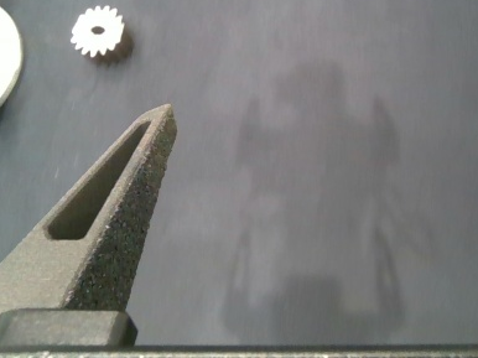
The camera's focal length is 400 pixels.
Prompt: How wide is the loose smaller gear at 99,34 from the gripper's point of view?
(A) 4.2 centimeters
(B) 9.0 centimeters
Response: A

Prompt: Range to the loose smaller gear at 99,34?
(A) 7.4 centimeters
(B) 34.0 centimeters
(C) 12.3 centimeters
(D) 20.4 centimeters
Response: B

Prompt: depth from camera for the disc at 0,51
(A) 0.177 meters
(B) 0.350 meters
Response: B

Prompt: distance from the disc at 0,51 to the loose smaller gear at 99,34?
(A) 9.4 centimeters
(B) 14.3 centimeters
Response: A

